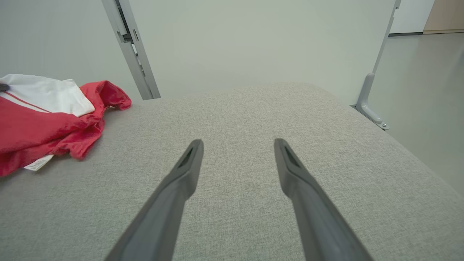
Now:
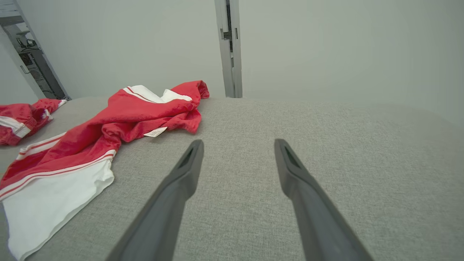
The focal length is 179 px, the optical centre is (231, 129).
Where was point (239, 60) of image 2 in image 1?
[147, 63]
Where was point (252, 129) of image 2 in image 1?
[150, 130]
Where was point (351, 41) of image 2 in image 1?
[245, 32]
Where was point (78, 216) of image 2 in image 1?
out of view
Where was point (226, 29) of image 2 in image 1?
[124, 32]
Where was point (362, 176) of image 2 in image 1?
[241, 149]
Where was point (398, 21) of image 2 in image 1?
[278, 10]
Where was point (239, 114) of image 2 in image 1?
[140, 118]
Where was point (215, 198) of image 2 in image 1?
[104, 207]
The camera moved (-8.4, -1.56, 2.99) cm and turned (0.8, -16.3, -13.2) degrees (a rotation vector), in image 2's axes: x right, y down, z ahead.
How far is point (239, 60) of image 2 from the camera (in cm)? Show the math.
In image 1: (147, 63)
Lens distortion: small
With the camera's turn undone = (147, 63) rotated by (-0.8, 16.3, 13.2) degrees = (218, 60)
Disparity in x = 218 - 239 = -21 px
Pixels from centre = 218 - 231 = -13 px
Depth = (focal length · move right - pixels from centre · move ahead) / disparity = (179 · (-8.4) - (-13) · 2.99) / (-21) = (-1503.6 - (-38.87)) / (-21) = -1464.73 / (-21) = 69.7 cm
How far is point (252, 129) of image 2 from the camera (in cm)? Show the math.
In image 1: (150, 130)
Lens distortion: small
With the camera's turn undone = (150, 130) rotated by (-0.8, 16.3, 13.2) degrees = (207, 121)
Disparity in x = 207 - 252 = -45 px
Pixels from centre = 207 - 231 = -24 px
Depth = (focal length · move right - pixels from centre · move ahead) / disparity = (179 · (-8.4) - (-24) · 2.99) / (-45) = (-1503.6 - (-71.76)) / (-45) = -1431.84 / (-45) = 31.8 cm
